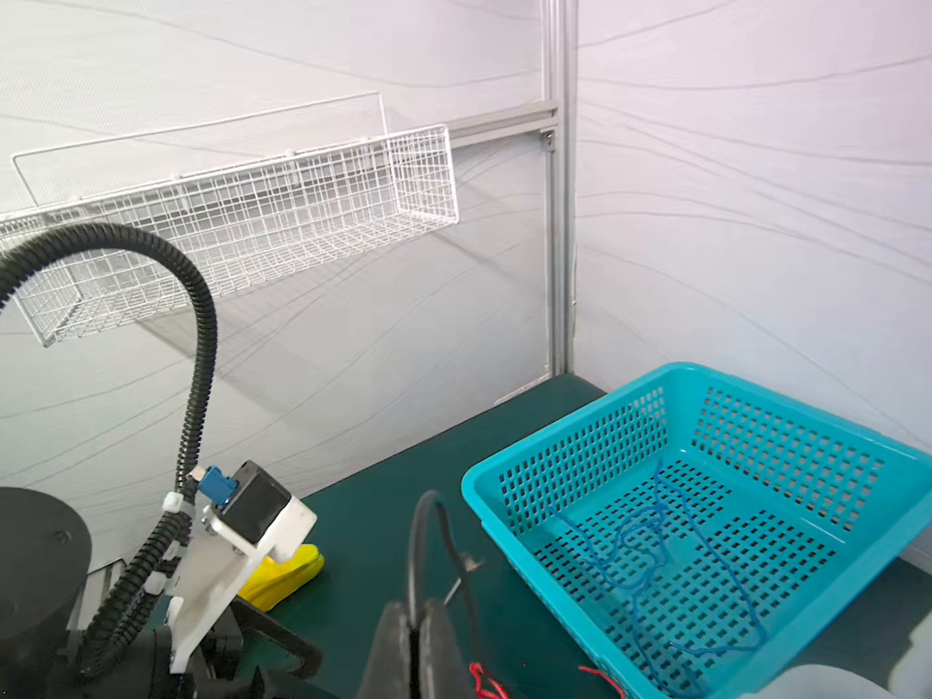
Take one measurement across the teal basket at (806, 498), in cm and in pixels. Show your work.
Real size ≈ 27.6 cm
Opposite edges: (623, 388), (824, 626)
Size in the image = √((824 − 623)² + (626 − 388)²) = 312 px
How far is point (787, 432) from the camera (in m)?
0.474
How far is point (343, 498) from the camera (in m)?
0.621
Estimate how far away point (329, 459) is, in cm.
67.5
